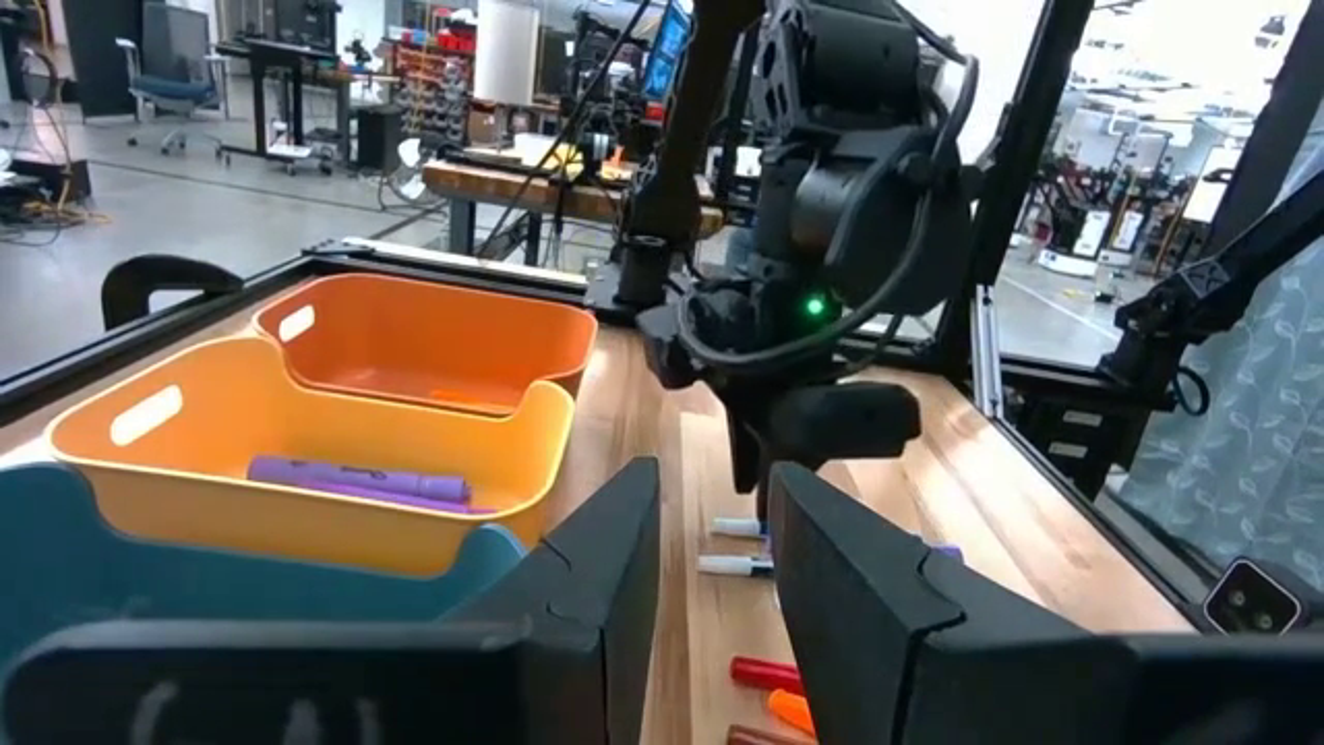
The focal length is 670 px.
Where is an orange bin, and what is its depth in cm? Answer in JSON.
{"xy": [162, 437], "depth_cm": 34.1}
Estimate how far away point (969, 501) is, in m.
0.53
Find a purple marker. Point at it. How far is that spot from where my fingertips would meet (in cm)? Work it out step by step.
Where the fingertips would meet: pixel (730, 493), depth ≈ 11.0 cm
Purple marker: pixel (439, 489), depth ≈ 37.3 cm
Ahead = object depth - fingertip depth = 37.3 - 11.0 = 26.3 cm
Right of the fingertips ≈ -13.8 cm
Down from the fingertips ≈ 4.4 cm
Total distance = √(ahead² + right² + down²) = √(26.3² + (-13.8)² + 4.4²) = 30.0 cm
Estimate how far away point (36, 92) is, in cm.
362.3
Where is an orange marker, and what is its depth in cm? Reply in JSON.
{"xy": [789, 704], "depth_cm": 30.6}
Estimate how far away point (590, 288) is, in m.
0.79
